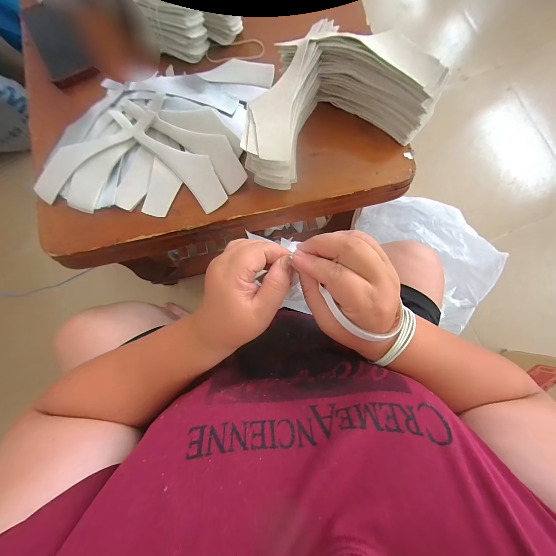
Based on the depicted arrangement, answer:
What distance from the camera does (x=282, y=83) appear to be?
32.5 cm

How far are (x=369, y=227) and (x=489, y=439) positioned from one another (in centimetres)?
57.5

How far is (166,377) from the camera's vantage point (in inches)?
8.80

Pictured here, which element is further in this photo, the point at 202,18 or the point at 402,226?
the point at 402,226

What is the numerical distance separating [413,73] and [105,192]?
47.9 cm

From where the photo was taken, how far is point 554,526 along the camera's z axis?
143mm

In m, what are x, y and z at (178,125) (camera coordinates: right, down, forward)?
(-0.159, -0.244, 0.387)

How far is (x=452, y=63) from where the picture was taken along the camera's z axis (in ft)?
3.013

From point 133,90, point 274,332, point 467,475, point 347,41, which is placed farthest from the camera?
point 133,90

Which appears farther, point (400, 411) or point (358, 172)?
point (358, 172)

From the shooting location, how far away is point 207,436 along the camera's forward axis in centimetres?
17.2

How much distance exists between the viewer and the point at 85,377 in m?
0.228

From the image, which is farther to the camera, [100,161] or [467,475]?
[100,161]

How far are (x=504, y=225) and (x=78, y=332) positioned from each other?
126.8 centimetres

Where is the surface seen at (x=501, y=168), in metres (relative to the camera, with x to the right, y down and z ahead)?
(0.813, -0.398, 0.878)

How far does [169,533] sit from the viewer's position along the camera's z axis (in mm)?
133

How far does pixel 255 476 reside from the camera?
157 mm

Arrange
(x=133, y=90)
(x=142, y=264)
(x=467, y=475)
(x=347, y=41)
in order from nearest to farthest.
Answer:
(x=467, y=475) → (x=347, y=41) → (x=133, y=90) → (x=142, y=264)

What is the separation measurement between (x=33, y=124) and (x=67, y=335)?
35.6cm

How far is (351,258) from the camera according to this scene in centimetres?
18.4

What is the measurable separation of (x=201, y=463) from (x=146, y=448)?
0.142ft

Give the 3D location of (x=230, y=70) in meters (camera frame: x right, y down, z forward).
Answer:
(-0.084, -0.363, 0.421)

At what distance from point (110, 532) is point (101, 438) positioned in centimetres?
8.3
